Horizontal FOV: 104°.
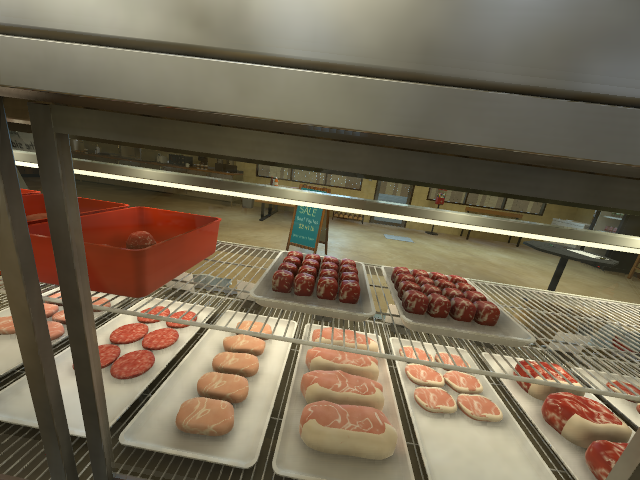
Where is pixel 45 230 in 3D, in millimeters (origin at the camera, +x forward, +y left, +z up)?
(534, 591, 20)

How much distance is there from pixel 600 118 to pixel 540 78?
2.17 inches

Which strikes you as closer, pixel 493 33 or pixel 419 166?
pixel 493 33

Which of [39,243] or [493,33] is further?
[39,243]

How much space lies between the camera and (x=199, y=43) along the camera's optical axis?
0.194m

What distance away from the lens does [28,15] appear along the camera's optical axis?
0.199 m

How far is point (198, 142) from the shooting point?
262 mm

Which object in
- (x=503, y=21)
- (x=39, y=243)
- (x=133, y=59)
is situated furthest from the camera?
(x=39, y=243)

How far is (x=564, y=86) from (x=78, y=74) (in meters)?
0.383

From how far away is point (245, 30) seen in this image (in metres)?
0.189

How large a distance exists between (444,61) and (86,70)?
28.8cm

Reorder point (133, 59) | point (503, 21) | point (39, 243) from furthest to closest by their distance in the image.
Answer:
point (39, 243)
point (133, 59)
point (503, 21)

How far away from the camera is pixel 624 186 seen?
239 millimetres

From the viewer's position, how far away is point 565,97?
0.186m

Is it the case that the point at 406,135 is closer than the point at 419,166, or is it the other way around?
the point at 406,135

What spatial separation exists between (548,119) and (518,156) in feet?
0.113

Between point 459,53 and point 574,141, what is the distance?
111 mm

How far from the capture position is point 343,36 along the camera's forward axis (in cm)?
18.5

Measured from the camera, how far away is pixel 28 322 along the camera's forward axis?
1.012 feet

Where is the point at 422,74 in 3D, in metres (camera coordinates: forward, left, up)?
(0.188, -0.078, 0.125)

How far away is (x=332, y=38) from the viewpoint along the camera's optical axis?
18.6 centimetres

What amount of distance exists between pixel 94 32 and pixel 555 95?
1.185 feet

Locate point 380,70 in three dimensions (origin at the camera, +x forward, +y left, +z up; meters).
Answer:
(0.190, -0.046, 0.130)
